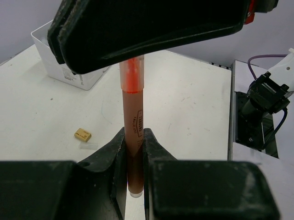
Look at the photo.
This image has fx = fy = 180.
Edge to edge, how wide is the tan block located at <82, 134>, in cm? 3.6 centimetres
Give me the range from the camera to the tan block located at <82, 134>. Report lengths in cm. 41.8 centimetres
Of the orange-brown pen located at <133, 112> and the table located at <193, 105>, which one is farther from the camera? The table
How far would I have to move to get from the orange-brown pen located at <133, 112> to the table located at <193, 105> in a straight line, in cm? 46.5 centimetres
